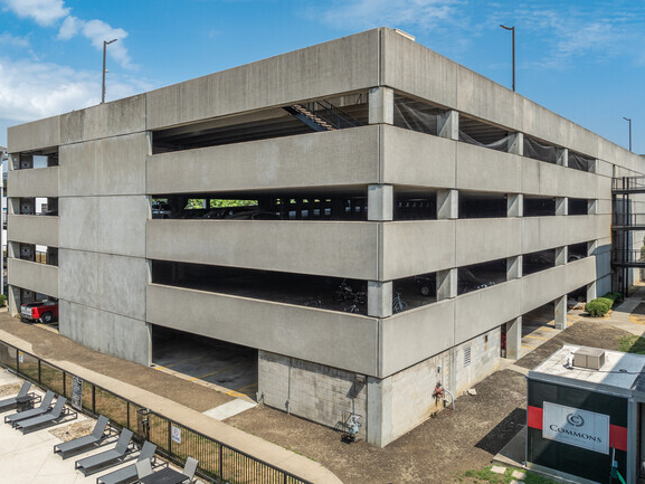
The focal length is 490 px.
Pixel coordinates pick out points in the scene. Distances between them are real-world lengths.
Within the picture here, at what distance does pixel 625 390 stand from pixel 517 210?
14141 mm

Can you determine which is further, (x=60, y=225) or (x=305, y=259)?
(x=60, y=225)

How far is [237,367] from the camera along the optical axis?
2527cm

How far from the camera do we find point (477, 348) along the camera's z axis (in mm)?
22854

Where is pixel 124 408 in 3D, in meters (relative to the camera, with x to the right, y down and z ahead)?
(-7.07, 5.95, 17.29)

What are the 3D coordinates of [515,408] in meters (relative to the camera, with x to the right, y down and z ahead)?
(7.76, 6.69, 19.82)

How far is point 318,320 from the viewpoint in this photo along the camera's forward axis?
18032 mm

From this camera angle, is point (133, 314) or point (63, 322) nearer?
point (133, 314)

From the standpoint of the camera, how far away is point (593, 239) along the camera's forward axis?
129 ft

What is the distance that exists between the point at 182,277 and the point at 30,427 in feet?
51.1

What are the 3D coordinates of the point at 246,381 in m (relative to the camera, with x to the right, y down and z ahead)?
(-3.61, 6.62, 23.08)

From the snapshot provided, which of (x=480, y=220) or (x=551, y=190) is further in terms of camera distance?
(x=551, y=190)

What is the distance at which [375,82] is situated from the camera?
16658 mm

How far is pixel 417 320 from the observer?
1825 centimetres

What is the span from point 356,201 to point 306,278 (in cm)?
1470

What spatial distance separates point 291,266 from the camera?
1885 centimetres

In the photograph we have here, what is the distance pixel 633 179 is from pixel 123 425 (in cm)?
5055

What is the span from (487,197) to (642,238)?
35906 mm

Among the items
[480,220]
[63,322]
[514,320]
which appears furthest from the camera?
[63,322]

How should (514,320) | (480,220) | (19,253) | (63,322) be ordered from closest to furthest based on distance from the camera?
(480,220)
(514,320)
(63,322)
(19,253)

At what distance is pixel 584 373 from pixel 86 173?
2744cm

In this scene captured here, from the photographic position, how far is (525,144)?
2924 centimetres

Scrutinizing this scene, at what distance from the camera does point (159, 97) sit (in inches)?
956
